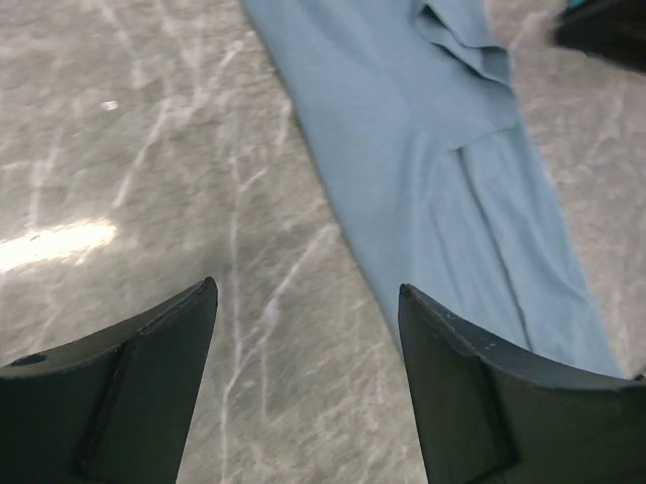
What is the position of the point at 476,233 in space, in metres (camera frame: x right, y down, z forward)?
(0.158, -0.011, 0.402)

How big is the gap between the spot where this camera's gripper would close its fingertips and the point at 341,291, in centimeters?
18.3

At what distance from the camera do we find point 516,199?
43.1 centimetres

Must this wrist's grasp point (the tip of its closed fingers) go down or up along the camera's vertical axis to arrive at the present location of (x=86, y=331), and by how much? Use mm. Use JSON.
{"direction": "down", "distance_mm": 37}

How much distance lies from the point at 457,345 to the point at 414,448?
0.32 metres

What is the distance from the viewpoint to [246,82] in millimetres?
300

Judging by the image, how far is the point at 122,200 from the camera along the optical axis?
0.26 meters

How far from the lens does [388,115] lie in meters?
0.36

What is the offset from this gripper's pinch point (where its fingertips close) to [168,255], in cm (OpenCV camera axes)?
(-9.9, -1.0, 12.1)

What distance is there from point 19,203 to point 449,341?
25.9 cm

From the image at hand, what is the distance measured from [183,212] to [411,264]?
203 millimetres

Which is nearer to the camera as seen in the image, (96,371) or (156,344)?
(96,371)

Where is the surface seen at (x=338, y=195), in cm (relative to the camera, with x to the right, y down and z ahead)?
(1.4, -4.1, 33.1)

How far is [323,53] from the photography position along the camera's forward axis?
33.1cm

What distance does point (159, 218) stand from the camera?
26.9 cm

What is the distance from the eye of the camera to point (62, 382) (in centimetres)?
6.2

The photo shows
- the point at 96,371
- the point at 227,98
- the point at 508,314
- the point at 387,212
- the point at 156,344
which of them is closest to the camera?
the point at 96,371

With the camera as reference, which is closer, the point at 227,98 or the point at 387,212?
the point at 227,98

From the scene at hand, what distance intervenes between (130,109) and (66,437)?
0.25 metres

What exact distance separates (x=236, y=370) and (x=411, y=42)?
332 millimetres

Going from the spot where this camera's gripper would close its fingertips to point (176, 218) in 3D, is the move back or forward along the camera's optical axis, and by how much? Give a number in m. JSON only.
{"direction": "forward", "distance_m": 0.124}

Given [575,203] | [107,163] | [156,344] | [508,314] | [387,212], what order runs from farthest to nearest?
[575,203]
[508,314]
[387,212]
[107,163]
[156,344]

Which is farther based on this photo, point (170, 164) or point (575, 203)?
point (575, 203)

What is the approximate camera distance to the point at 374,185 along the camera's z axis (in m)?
0.35

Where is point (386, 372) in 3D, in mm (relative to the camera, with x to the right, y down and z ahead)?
(57, 112, 346)

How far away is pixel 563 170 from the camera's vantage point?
0.47 m

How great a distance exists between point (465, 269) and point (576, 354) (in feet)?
0.68
